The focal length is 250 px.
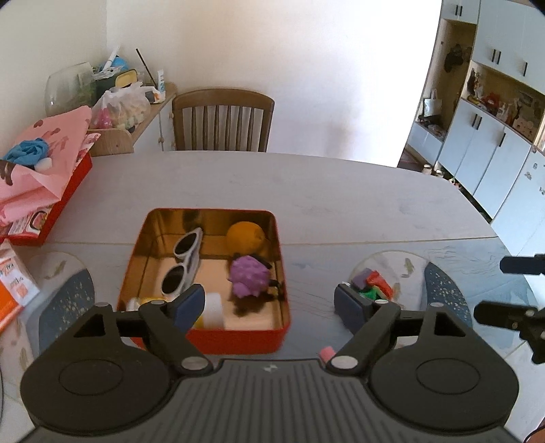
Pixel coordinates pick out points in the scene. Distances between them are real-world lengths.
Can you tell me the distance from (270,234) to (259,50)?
0.99 m

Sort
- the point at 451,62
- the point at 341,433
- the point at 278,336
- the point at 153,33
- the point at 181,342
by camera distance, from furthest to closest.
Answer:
the point at 451,62, the point at 153,33, the point at 278,336, the point at 181,342, the point at 341,433

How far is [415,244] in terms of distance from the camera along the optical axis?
1.456 ft

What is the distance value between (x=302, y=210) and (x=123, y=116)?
570mm

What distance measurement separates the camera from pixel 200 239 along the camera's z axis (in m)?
0.37

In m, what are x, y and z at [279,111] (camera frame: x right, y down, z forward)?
(0.050, -0.571, 1.168)

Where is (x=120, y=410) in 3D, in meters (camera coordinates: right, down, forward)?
(-0.032, 0.039, 0.037)

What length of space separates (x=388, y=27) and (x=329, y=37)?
1.098ft

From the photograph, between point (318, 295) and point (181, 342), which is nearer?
point (181, 342)

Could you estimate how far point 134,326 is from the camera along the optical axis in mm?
85

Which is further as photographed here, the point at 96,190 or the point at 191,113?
the point at 191,113

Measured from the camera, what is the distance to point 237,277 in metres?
0.30

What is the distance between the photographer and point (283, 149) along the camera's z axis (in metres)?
1.31

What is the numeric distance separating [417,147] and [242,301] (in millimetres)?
3214

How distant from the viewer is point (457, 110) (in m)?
1.90

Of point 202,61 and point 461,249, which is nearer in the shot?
point 461,249

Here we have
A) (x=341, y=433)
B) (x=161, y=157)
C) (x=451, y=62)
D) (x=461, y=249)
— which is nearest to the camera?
(x=341, y=433)

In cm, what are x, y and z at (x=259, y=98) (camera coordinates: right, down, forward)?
(-4.5, -56.6, 102.5)

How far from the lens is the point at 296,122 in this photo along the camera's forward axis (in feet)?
3.99

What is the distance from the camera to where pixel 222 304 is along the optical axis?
318 millimetres

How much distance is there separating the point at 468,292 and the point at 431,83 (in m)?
3.12

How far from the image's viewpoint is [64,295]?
0.28 meters

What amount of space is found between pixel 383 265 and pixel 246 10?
1.12 m
